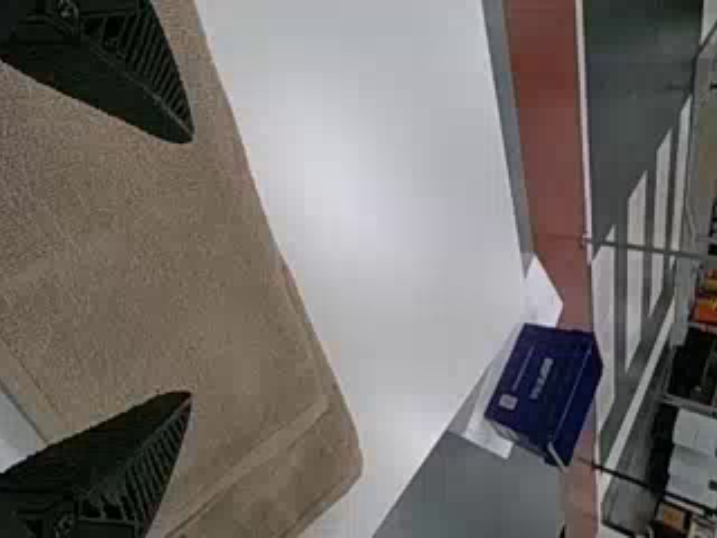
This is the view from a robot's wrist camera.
Between point (x=550, y=25) and point (x=408, y=66), how far is it in mm?
2638
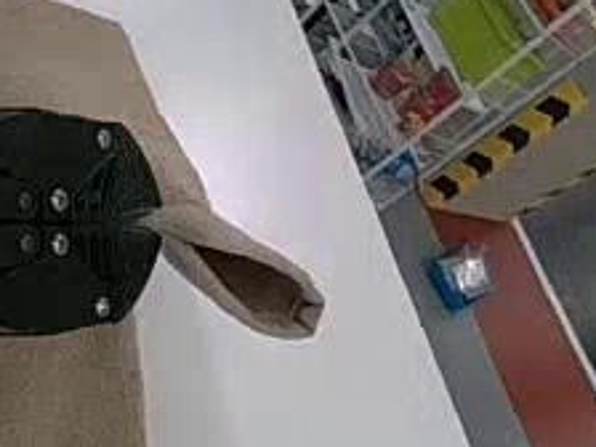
Between point (x=163, y=264) and point (x=578, y=41), how far is it in mm?
1595
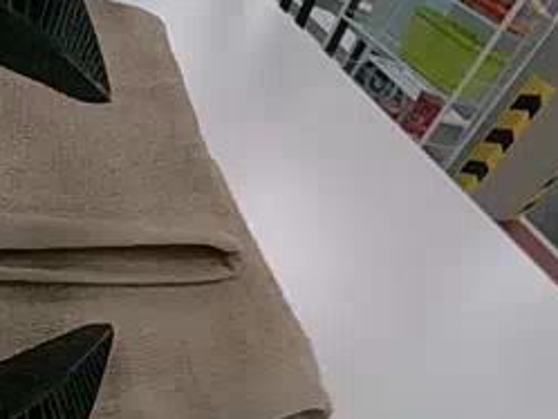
Between point (x=516, y=236) and point (x=326, y=84), how far is it in mm?
2676
